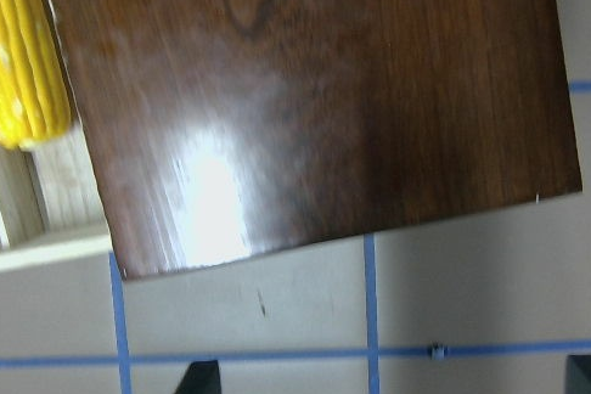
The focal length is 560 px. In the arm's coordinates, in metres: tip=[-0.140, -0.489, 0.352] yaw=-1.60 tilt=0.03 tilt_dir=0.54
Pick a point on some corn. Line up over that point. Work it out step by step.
Corn: pixel (3, 20)
Going straight down, the gripper lands at: (367, 194)
Gap right in the image ≈ -0.220 m
Gap up in the image ≈ 0.135 m
Image right, in the arm's axes = (cos(yaw), sin(yaw)) = (cos(-1.60), sin(-1.60)) = (-0.029, -1.000)
Image up, in the arm's axes = (-sin(yaw), cos(yaw)) = (1.000, -0.029)
Move = gap right × image right + gap up × image up = -0.220 × (-0.029, -1.000) + 0.135 × (1.000, -0.029) = (0.141, 0.216) m
Target = tip + move = (-0.140, -0.489) + (0.141, 0.216) = (0.001, -0.273) m
Length of the move = √(0.141² + 0.216²) = 0.258 m
Lined up before moving (within 0.02 m)? 0.258 ≥ 0.02, so no
